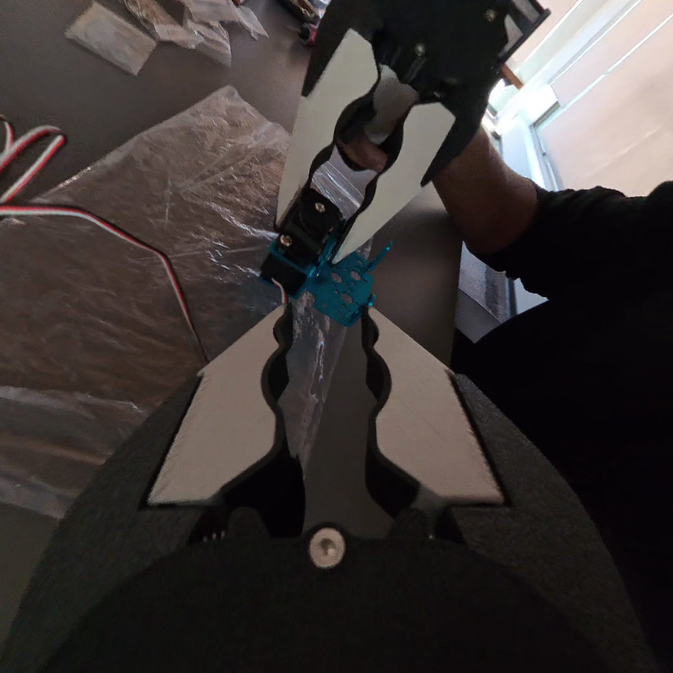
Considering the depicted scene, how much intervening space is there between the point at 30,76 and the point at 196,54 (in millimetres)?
141

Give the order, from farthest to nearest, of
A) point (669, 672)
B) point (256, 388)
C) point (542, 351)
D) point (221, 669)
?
point (542, 351), point (669, 672), point (256, 388), point (221, 669)

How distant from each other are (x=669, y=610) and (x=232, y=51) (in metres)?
0.53

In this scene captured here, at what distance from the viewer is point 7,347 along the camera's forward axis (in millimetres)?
124

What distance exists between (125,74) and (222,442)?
0.904 feet

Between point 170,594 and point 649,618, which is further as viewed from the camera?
point 649,618

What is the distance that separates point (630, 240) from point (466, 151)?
0.18 metres

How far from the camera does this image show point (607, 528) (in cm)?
21.6

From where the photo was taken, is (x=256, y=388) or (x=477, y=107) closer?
(x=256, y=388)

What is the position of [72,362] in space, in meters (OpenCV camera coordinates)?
(-0.110, 0.011, 0.133)

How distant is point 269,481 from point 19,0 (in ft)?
1.06

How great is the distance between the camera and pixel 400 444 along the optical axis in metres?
0.07

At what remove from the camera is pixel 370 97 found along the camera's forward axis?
16.8 centimetres

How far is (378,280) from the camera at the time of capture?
281 millimetres

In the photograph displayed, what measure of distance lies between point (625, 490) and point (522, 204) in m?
0.29

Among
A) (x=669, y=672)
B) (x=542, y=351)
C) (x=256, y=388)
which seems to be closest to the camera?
(x=256, y=388)

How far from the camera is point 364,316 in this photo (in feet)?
0.44

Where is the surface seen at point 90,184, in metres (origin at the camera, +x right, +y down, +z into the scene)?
(-0.131, -0.081, 0.171)

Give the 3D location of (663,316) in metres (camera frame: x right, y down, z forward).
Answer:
(0.252, -0.015, 0.252)

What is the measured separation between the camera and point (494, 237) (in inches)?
15.38

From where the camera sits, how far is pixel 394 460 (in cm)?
7.0

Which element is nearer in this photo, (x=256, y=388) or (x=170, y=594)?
(x=170, y=594)

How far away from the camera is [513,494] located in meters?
0.06
